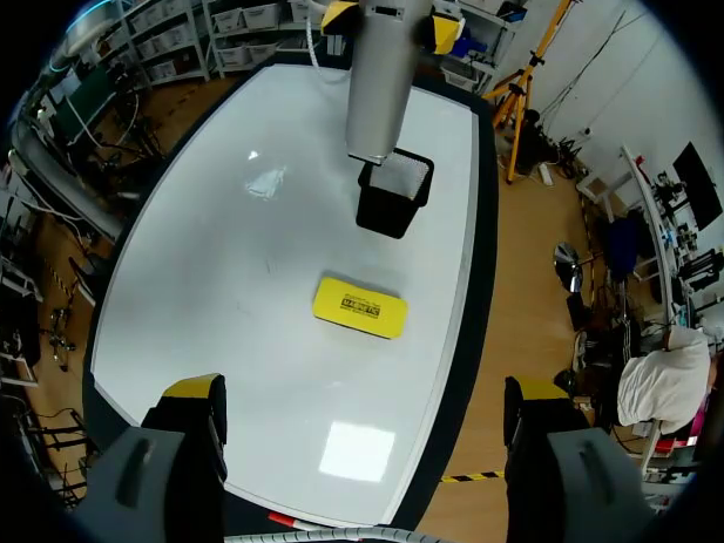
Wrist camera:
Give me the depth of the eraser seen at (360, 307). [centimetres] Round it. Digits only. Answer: 29
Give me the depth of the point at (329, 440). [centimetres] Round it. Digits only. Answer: 26
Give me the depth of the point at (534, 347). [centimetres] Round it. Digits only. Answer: 113
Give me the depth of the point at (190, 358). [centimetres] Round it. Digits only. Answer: 27
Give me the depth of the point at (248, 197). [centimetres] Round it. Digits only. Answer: 35
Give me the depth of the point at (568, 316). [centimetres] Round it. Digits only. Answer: 121
